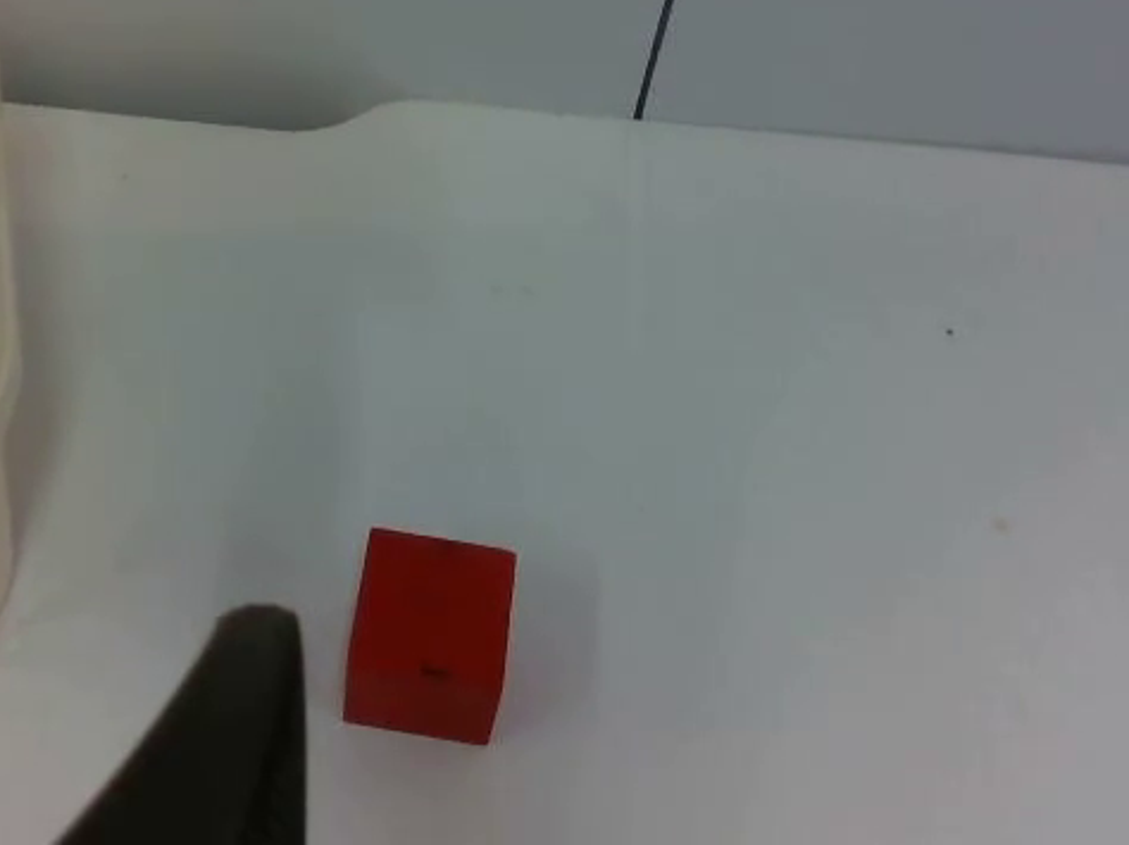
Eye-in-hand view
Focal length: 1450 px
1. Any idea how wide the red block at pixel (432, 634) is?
Around 5.0 cm.
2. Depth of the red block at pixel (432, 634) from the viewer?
Around 46.3 cm.
